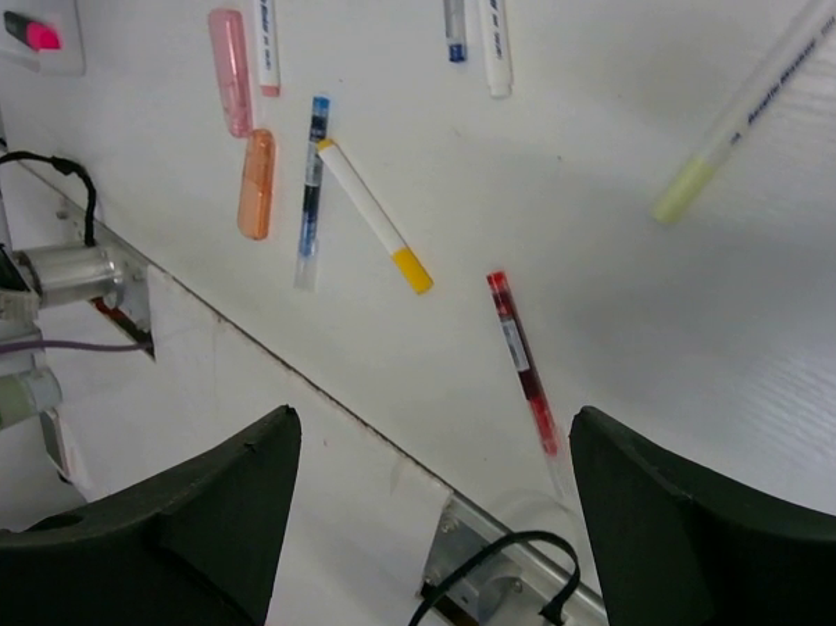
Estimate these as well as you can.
fingertip-to-pink highlighter at <227, 21> distance (cm) = 36.6
